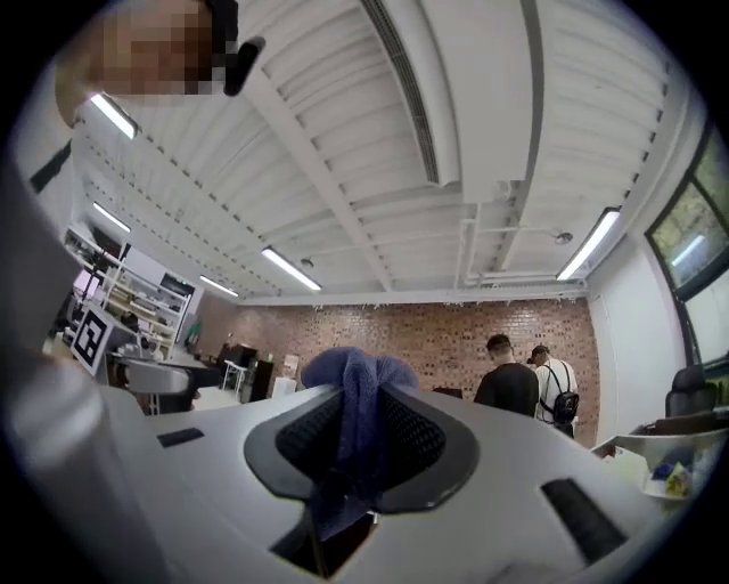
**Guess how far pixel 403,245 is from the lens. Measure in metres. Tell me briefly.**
The depth of pixel 403,245 is 2.31m.

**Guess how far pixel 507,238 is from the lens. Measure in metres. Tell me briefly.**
The depth of pixel 507,238 is 1.72m.

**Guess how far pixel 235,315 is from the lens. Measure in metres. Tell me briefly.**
The depth of pixel 235,315 is 5.00m.

